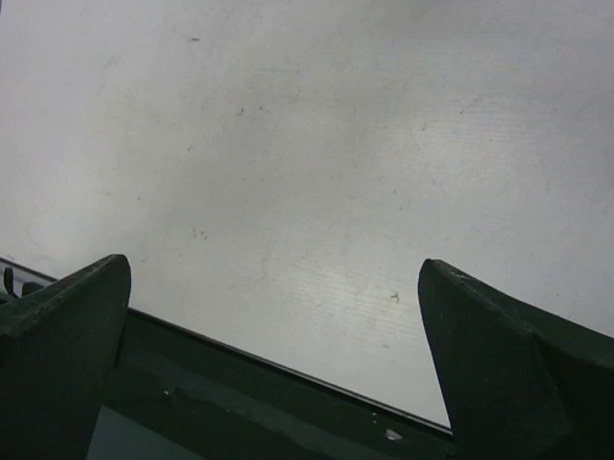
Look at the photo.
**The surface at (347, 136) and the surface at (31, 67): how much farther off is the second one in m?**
0.199 meters.

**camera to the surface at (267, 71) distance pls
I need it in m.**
0.525 meters.

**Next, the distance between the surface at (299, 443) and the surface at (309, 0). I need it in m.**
0.474 meters.

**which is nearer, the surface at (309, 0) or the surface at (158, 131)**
The surface at (309, 0).

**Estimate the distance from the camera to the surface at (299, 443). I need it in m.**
0.527 meters.

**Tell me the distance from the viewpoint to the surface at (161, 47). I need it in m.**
0.585 meters.

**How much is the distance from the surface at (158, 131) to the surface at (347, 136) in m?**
0.250 meters.

